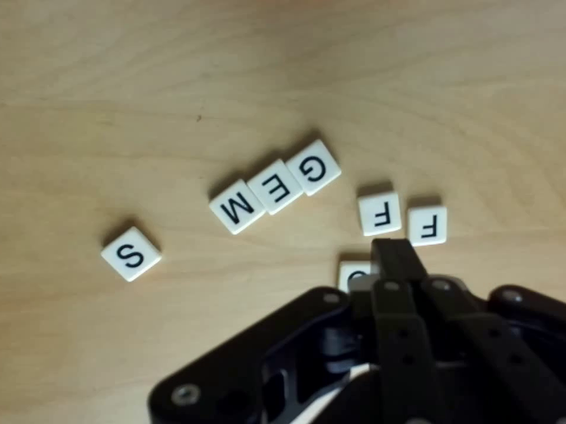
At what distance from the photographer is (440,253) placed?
0.211m

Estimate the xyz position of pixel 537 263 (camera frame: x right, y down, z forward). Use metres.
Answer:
(0.134, 0.027, 0.218)

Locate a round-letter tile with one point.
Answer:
[353,274]

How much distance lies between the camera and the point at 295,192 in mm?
192

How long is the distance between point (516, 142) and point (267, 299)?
141mm

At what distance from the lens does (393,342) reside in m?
0.093

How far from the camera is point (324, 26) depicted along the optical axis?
0.178 metres

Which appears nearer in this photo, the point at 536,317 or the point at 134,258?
the point at 536,317

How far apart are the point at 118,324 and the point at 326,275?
0.100 meters

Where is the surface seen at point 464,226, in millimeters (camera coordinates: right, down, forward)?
(90, 7, 208)

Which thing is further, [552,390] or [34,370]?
[34,370]

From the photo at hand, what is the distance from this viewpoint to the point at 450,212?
0.675 ft

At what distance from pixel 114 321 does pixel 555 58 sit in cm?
23.6

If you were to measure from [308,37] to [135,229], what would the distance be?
110 millimetres

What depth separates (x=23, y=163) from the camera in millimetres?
184

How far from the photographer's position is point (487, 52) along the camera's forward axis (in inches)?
7.30

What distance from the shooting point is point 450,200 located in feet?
0.670
